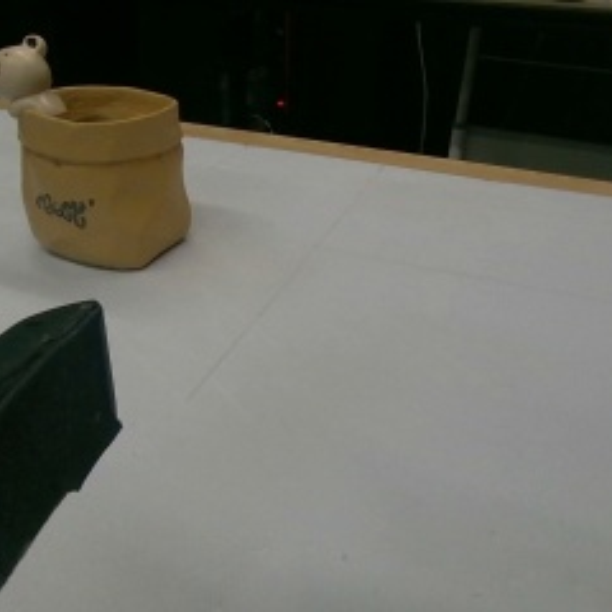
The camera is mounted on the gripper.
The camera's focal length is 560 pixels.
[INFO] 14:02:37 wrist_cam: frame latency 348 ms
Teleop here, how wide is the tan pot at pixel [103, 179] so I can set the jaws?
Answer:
8 cm
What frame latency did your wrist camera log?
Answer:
348 ms
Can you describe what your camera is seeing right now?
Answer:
I'm looking at a pale tabletop with a sack-shaped pot near the upper left, with a small bear figure on its rim. A dark, angular object, probably part of my gripper, comes in from the left edge. Beyond the table's far edge the background is mostly dark, with a small red light.
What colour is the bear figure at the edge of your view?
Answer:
The bear figure is a creamy white.
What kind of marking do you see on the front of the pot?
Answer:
Dark, curly lettering
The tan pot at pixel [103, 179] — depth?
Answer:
26 cm
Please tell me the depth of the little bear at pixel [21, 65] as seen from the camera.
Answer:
25 cm
